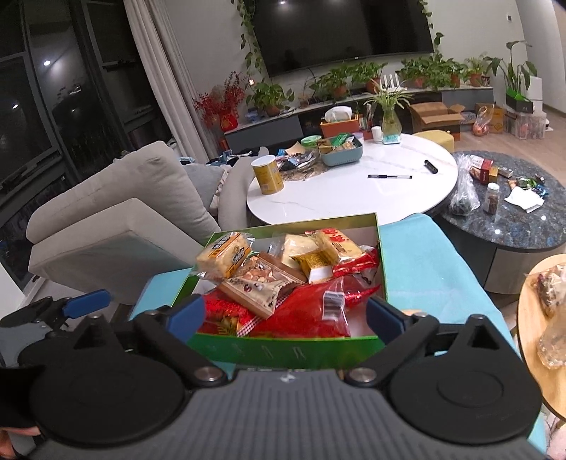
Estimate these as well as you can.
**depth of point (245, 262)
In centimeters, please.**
34.0 centimeters

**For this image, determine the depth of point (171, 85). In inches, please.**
72.5 inches

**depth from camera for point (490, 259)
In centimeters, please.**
57.9 centimeters

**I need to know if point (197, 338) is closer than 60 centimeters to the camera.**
Yes

